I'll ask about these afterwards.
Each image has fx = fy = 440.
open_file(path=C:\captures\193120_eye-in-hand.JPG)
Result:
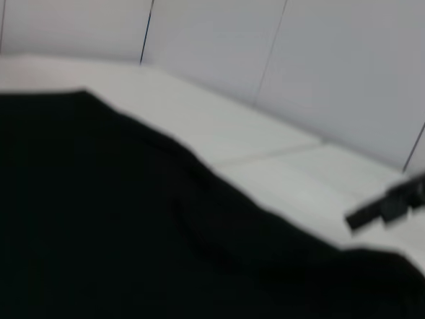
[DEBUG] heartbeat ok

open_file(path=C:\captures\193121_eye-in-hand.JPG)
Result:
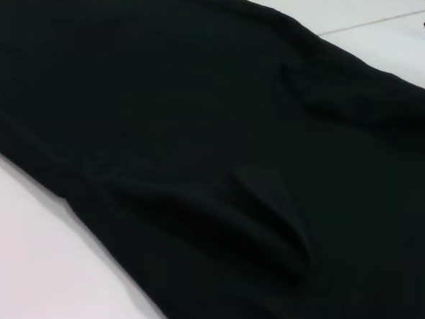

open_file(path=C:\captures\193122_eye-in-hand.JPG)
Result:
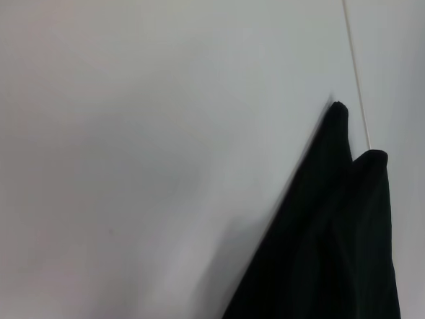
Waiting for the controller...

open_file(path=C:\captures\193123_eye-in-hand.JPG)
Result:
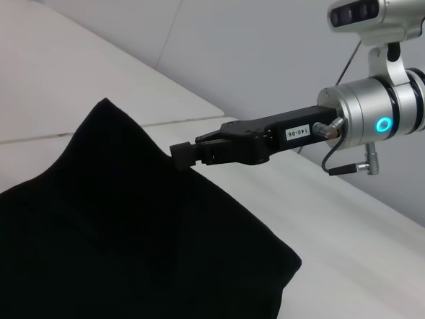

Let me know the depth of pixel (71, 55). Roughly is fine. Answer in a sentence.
The scene depth at pixel (71, 55) is 32 inches.
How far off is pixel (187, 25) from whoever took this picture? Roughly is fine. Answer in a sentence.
The estimated depth of pixel (187, 25) from the camera is 38 inches.
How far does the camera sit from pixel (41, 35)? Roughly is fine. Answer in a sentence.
The distance from the camera to pixel (41, 35) is 33 inches.
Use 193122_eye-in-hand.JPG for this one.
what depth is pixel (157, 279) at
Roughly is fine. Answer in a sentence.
Pixel (157, 279) lies at roughly 6 inches from the camera.
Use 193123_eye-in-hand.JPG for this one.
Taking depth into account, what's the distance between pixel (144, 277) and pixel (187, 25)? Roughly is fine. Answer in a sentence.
The actual distance between pixel (144, 277) and pixel (187, 25) is close to 29 inches.
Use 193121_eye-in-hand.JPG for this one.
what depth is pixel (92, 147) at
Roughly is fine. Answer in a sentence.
Relative to the camera, pixel (92, 147) sits at a depth of 14 inches.
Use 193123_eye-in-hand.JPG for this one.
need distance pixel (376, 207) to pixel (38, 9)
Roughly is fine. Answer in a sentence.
The 3D distance between pixel (376, 207) and pixel (38, 9) comes to 33 inches.
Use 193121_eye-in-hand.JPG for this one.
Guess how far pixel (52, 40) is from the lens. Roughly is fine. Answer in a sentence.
From where the picture was taken, pixel (52, 40) is about 20 inches away.
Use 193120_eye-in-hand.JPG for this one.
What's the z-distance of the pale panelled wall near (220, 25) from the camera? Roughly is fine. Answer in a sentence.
The camera is separated from the pale panelled wall near (220, 25) by 44 inches.
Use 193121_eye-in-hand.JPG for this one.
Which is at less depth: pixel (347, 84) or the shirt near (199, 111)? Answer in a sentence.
Of pixel (347, 84) and the shirt near (199, 111), the shallower in depth is the shirt near (199, 111).
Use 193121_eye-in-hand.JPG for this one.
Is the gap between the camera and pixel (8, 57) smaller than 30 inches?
yes
